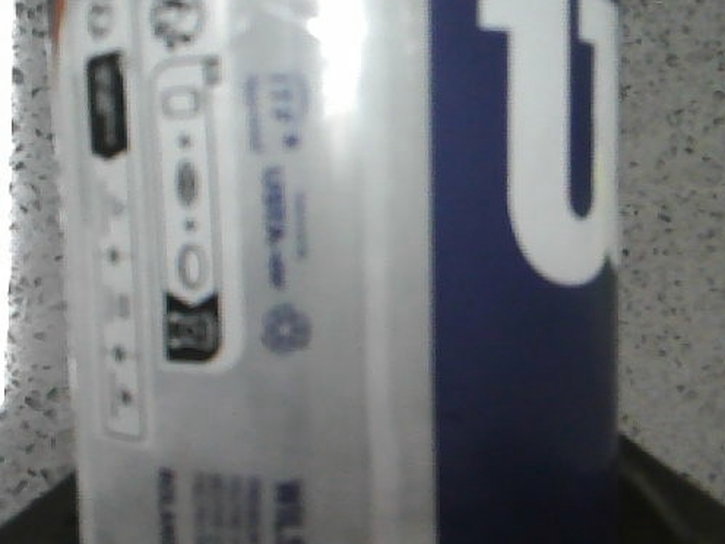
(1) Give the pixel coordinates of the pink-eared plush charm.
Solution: The camera can't see the pink-eared plush charm from here.
(2) Give a pixel on a can, and its distance along the optical axis in millimetres.
Solution: (x=336, y=293), 65 mm
